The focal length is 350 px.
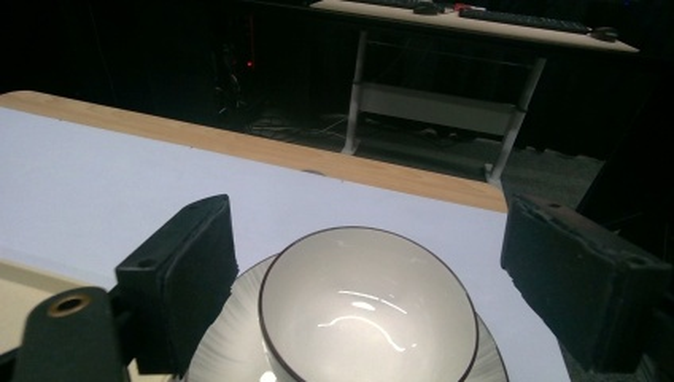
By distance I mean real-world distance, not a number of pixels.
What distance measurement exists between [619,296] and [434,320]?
0.170 metres

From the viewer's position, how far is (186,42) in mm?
1423

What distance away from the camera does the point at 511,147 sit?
160.2 cm

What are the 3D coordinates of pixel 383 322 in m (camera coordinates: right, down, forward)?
(0.032, 0.090, 0.235)

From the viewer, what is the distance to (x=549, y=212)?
0.265 ft

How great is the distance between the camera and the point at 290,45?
1697 mm

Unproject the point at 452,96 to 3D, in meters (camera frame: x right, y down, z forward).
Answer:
(0.544, -0.443, 1.621)

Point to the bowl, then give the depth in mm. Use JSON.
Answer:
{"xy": [369, 311], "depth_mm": 243}

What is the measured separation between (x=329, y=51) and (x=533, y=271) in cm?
179.9

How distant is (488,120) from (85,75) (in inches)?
66.67

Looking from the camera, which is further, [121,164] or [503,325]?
[121,164]

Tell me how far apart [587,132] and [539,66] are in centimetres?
55.2

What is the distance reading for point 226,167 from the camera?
1.343ft

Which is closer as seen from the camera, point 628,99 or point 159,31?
point 159,31

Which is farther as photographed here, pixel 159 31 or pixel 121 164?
pixel 159 31

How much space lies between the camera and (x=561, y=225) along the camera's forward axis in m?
0.075

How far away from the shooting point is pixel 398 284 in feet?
0.792

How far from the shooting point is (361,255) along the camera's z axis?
238 millimetres
